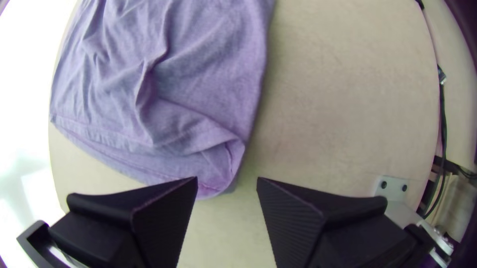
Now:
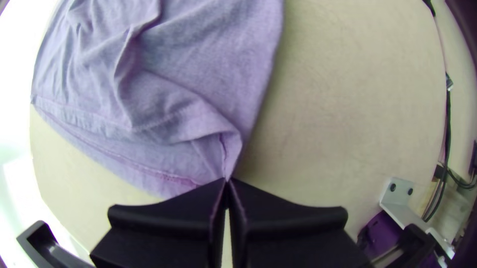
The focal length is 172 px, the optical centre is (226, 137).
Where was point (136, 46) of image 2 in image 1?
[151, 78]
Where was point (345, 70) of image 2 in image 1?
[325, 85]
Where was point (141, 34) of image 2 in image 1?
[154, 68]
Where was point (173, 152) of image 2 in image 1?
[188, 162]
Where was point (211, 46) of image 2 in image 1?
[212, 77]
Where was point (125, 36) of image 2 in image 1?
[141, 69]
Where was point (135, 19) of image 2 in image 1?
[146, 51]
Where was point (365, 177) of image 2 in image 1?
[353, 176]
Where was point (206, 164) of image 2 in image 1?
[215, 169]
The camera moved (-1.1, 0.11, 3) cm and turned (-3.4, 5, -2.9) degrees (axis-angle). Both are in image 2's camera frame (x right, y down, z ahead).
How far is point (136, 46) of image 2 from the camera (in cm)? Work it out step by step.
In image 1: (151, 78)
Lens distortion: too large to triangulate
Estimated depth ≈ 10.6 cm
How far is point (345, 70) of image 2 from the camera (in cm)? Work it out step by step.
In image 1: (325, 85)
Lens distortion: too large to triangulate
Estimated depth ≈ 9.3 cm
